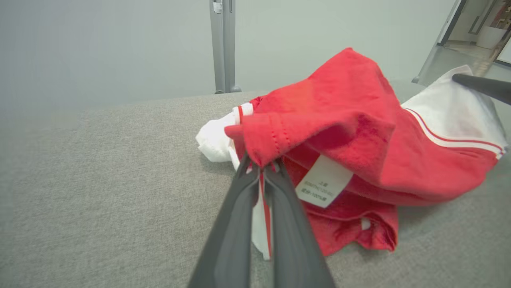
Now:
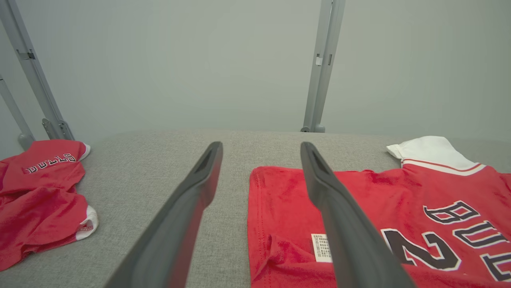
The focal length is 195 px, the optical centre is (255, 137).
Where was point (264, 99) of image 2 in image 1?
[160, 61]
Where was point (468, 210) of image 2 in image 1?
hidden
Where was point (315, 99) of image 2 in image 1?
[223, 56]
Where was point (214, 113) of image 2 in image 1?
[95, 87]
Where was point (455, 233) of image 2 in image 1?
hidden
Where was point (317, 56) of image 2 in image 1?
[214, 1]
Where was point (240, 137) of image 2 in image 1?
[106, 113]
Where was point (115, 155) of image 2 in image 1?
out of view
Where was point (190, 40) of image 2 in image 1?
out of view
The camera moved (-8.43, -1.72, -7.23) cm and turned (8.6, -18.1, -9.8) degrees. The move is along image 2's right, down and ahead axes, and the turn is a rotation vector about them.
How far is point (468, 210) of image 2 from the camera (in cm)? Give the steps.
Match in image 1: hidden, so can't triangulate
Depth ~ 23.0 cm
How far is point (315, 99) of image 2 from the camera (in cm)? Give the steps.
Match in image 1: (223, 56)
Lens distortion: small
Without the rotation = (223, 56) rotated by (-8.6, 18.1, 9.8) degrees = (296, 89)
Shift in x = 296 - 315 = -19 px
Pixels from centre = 296 - 255 = 41 px
Depth = (focal length * move right - pixels from centre * move ahead) / shift = (195 * (-8.43) - 41 * (-7.23)) / (-19) = (-1643.85 - (-296.43)) / (-19) = -1347.42 / (-19) = 70.9 cm
